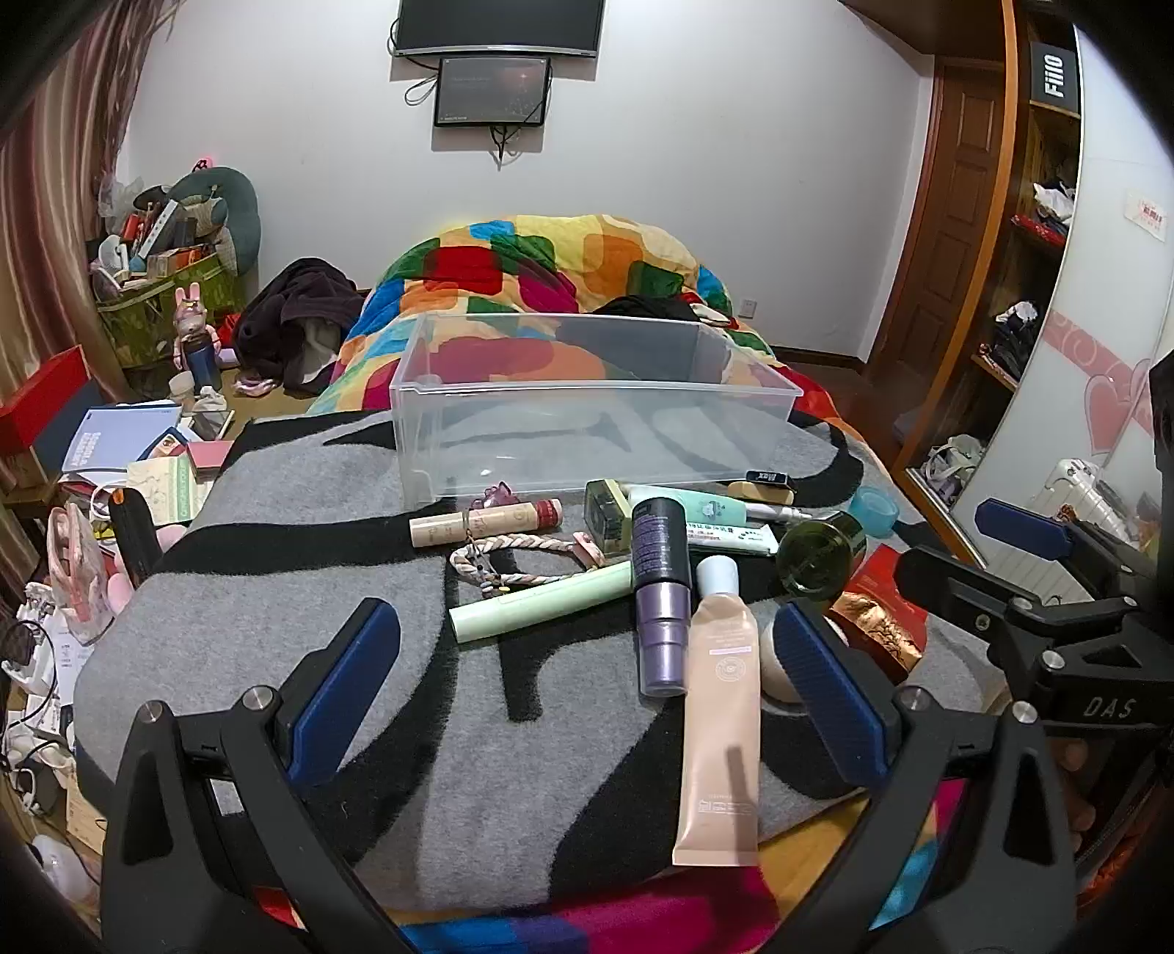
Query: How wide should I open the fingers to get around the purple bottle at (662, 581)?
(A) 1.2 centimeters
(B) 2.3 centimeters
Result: B
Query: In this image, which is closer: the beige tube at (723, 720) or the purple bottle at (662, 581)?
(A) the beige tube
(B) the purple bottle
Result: A
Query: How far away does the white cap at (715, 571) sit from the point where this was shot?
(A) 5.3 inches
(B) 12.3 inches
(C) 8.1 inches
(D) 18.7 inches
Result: C
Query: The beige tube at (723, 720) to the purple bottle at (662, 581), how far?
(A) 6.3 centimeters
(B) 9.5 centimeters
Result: A
